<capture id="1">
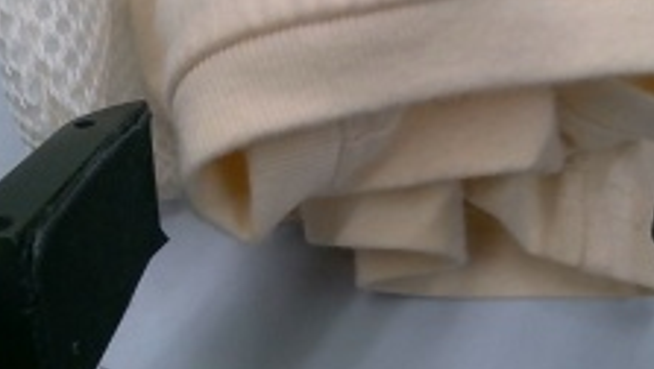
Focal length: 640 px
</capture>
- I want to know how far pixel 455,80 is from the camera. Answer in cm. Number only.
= 8.0
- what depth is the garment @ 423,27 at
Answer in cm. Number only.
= 7.7
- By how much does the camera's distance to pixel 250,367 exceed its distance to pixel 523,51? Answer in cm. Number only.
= 6.3
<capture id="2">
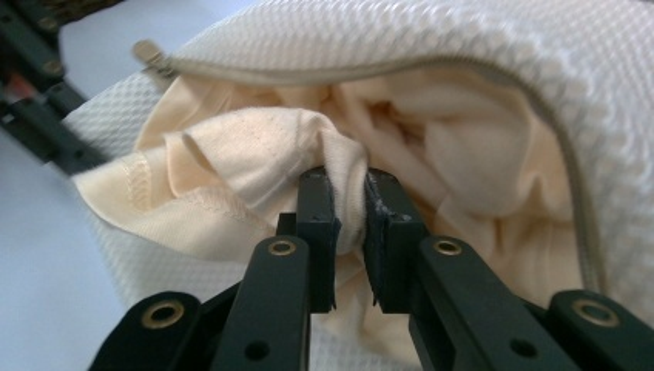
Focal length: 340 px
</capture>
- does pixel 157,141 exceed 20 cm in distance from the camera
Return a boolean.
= False
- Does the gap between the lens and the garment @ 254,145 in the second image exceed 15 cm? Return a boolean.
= False
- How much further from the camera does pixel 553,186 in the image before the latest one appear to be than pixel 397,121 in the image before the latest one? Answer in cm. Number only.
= 4.1
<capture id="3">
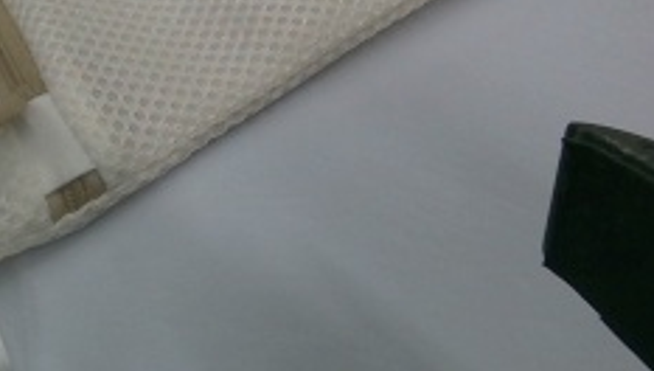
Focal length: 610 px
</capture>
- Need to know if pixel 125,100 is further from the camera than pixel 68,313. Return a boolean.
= True
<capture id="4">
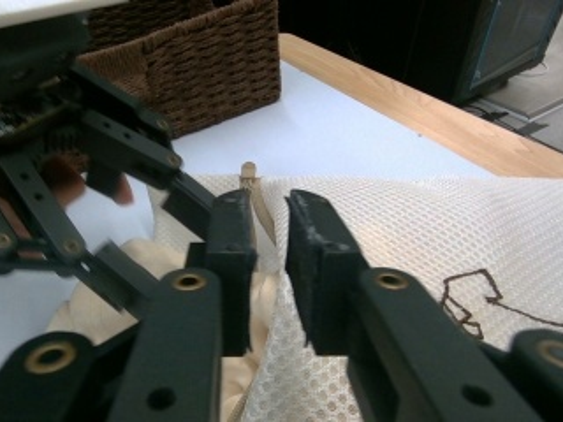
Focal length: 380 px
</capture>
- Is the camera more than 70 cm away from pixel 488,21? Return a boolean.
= True
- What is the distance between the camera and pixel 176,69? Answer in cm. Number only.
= 37.2
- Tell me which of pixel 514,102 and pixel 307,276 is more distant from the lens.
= pixel 514,102
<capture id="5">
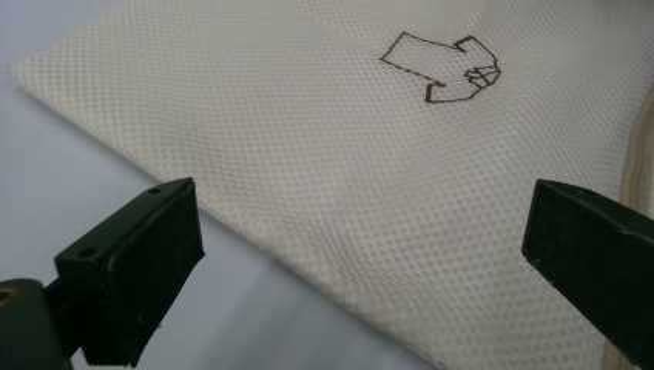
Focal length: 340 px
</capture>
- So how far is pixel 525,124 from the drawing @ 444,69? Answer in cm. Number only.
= 5.5
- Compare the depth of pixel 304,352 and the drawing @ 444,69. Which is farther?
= drawing @ 444,69
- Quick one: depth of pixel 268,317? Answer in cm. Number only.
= 13.5
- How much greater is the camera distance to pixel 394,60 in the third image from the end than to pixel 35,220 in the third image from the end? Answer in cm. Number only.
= 2.9
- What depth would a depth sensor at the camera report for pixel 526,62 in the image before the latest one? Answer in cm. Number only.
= 172.3
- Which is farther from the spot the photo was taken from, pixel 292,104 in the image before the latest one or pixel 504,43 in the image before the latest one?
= pixel 504,43 in the image before the latest one
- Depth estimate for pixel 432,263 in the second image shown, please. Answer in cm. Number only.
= 6.4
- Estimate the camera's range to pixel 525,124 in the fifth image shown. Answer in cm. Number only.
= 18.7
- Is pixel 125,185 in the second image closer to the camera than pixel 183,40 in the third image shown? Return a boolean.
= True
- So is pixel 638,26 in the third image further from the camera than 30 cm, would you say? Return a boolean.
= False
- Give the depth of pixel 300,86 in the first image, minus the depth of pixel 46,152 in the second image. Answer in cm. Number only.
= -5.9
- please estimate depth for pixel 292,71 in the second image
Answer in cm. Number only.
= 9.7
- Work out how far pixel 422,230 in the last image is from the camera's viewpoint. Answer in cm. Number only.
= 15.4
